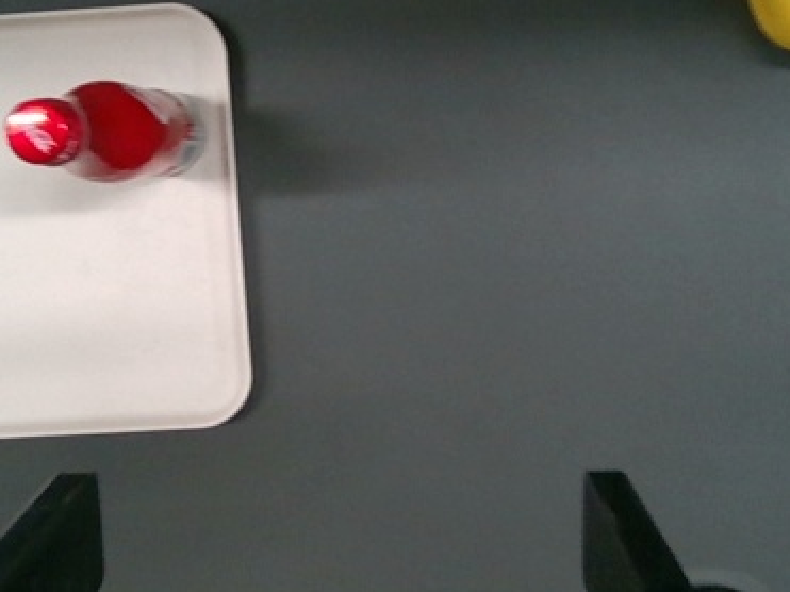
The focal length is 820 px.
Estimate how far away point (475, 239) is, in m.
0.523
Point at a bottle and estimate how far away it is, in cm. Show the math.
Location: (111, 130)
Opposite edges: (103, 81), (103, 179)
Apparent size = 179 - 81 = 98 px
Actual size ≈ 4.7 cm
Distance from the camera = focal length * actual size / apparent size = 820 * 4.7 / 98 = 39.3 cm
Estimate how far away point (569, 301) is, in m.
0.526
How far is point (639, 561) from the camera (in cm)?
10.8
